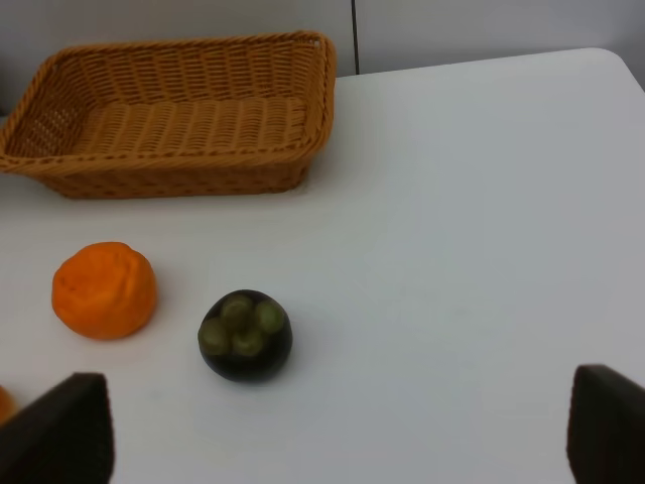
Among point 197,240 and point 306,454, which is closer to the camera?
point 306,454

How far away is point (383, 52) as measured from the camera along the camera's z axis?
2.199ft

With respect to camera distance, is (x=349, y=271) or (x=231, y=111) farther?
(x=231, y=111)

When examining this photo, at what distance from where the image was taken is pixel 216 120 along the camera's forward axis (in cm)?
63.2

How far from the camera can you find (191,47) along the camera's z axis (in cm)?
61.6

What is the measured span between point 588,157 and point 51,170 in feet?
1.462

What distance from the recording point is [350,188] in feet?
1.761

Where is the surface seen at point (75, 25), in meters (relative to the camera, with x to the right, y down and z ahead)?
(-0.260, -0.226, 0.646)

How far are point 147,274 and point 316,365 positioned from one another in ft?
0.457

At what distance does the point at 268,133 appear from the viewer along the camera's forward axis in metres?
0.610

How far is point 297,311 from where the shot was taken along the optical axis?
0.453 m

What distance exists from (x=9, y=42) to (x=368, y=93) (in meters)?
0.387

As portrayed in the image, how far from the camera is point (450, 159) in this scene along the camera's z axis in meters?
0.553

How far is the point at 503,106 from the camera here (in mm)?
599

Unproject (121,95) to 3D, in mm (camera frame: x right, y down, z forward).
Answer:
(-215, -156, 655)

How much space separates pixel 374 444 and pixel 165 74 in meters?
0.438

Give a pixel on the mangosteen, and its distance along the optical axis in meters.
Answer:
[246,336], 0.386 meters

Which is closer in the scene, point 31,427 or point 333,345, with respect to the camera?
point 31,427
